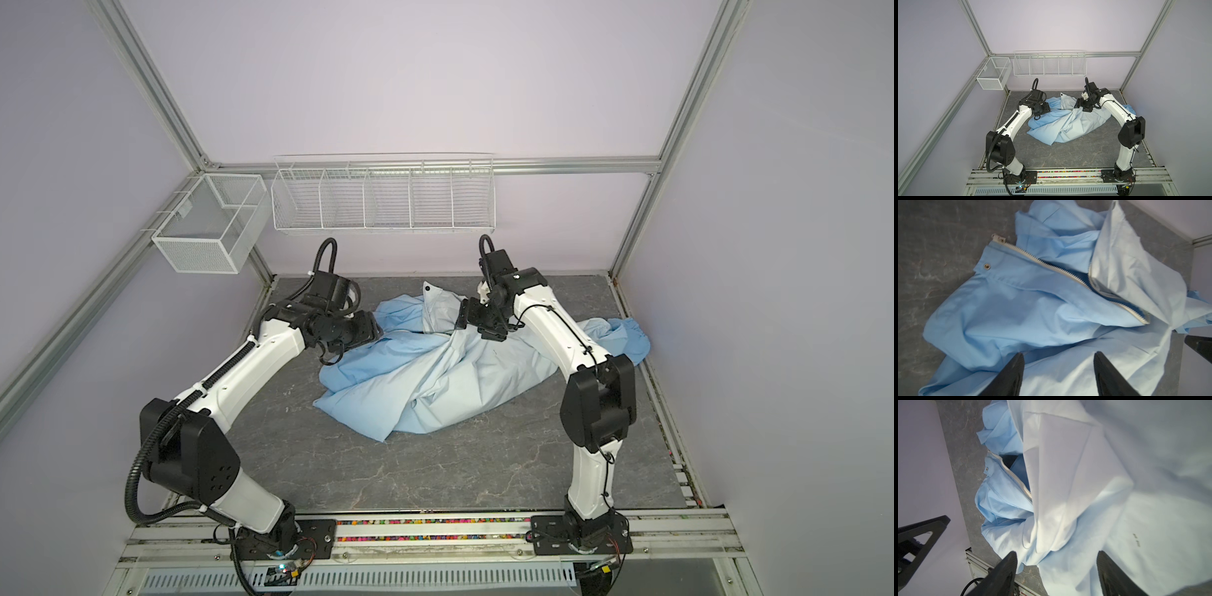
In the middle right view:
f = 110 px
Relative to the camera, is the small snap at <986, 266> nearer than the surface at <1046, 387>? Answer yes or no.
no
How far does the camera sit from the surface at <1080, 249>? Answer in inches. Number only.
9.2
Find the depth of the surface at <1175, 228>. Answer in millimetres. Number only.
469
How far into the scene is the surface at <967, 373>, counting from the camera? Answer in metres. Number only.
0.178
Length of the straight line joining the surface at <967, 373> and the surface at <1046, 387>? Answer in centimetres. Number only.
13.0
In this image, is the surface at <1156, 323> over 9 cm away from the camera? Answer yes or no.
yes
